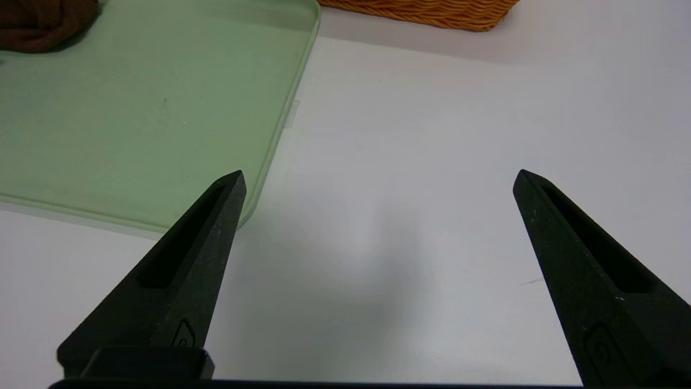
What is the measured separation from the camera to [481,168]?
27.4cm

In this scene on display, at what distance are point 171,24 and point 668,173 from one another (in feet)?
1.496

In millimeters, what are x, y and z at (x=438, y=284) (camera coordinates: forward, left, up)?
(230, -59, -58)

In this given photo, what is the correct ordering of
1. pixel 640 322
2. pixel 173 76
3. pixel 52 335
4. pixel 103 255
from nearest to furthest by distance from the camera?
pixel 640 322
pixel 52 335
pixel 103 255
pixel 173 76

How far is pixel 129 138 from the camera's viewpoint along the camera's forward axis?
278mm

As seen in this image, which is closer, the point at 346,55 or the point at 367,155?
the point at 367,155

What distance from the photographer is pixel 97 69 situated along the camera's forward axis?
0.311 m

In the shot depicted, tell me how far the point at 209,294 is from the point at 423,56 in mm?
310

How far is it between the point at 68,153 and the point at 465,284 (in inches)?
12.25

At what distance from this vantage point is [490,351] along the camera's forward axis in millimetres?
212

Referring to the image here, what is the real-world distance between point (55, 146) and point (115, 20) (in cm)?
15.0

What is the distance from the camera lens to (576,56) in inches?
13.25

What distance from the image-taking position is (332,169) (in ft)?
0.887

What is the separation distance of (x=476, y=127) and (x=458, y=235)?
101mm

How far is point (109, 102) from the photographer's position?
0.294 metres

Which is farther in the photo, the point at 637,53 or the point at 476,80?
the point at 637,53

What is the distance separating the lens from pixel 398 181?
266 millimetres

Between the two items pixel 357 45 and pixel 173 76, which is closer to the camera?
pixel 173 76

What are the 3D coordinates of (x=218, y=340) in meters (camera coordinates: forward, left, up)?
(0.212, 0.079, -0.087)

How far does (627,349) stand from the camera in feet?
0.215

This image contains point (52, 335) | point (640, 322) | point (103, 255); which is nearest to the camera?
point (640, 322)

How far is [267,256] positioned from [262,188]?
0.053 metres

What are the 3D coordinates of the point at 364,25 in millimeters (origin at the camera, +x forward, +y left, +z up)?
(349, -17, 172)
